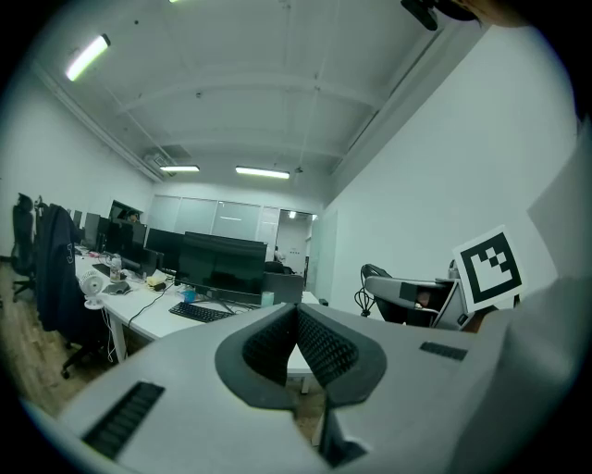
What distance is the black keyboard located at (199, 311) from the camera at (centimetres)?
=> 70.7 centimetres
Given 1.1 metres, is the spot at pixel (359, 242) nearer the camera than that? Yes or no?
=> no
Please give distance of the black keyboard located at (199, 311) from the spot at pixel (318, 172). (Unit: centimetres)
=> 464.2 centimetres
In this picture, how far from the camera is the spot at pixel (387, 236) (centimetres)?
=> 150.7 centimetres
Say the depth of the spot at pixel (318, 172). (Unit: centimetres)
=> 433.7 centimetres
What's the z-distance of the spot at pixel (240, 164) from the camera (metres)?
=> 4.047 metres
